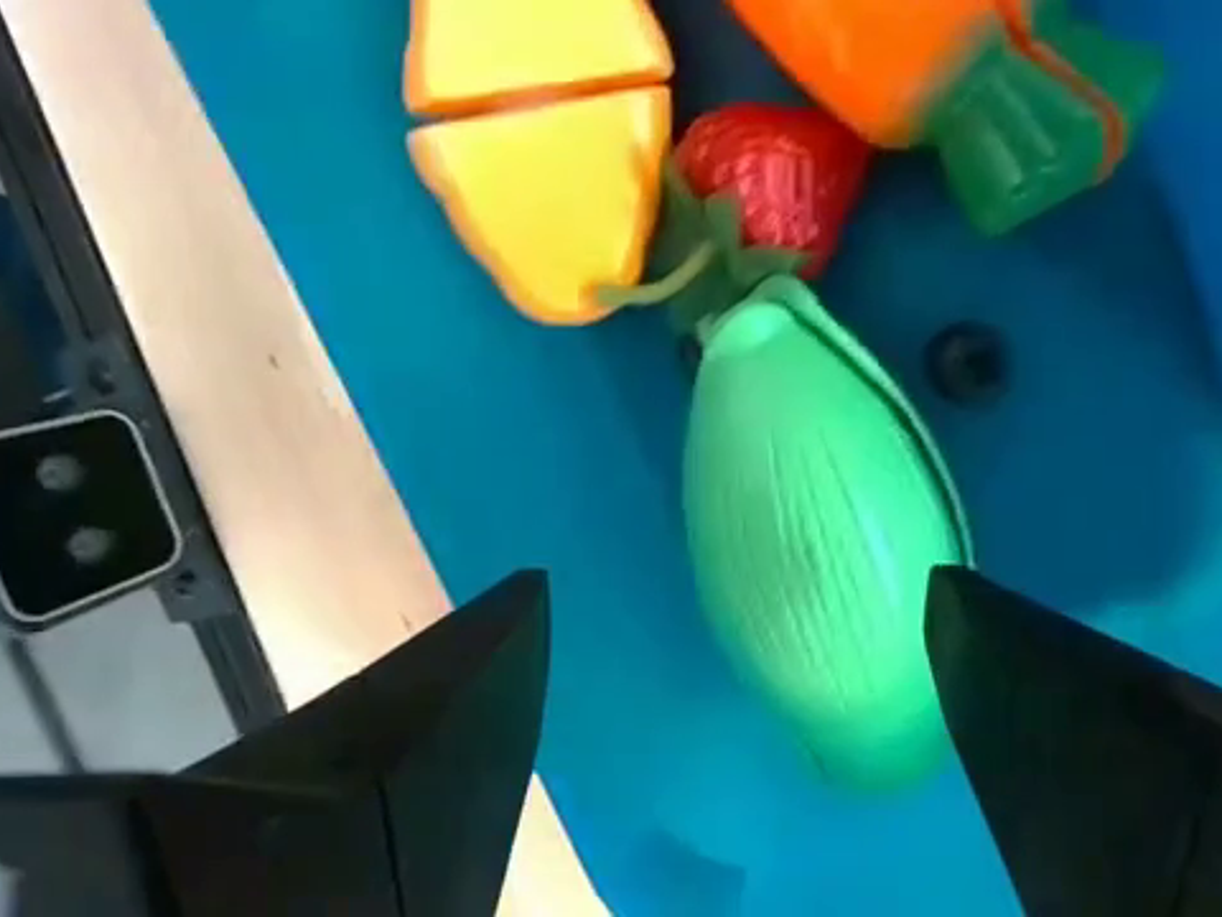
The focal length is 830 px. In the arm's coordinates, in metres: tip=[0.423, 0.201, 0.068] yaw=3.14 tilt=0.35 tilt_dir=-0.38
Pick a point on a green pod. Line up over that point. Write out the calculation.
Green pod: pixel (821, 505)
Spot straight below the gripper: (789, 537)
Error right in the picture ≈ 0.004 m
Error up in the picture ≈ 0.005 m
Picture right, in the arm's axes = (cos(yaw), sin(yaw)) = (cos(3.14), sin(3.14)) = (-1.000, 0.002)
Picture up, in the arm's axes = (-sin(yaw), cos(yaw)) = (-0.002, -1.000)
Move = error right · picture right + error up · picture up = 0.004 · (-1.000, 0.002) + 0.005 · (-0.002, -1.000) = (-0.004, -0.005) m
New position = tip + move = (0.423, 0.201) + (-0.004, -0.005) = (0.419, 0.196) m
Distance to move = √((-0.004)² + (-0.005)²) = 0.006 m
Lined up already (within 0.02 m)? 0.006 < 0.02, so yes
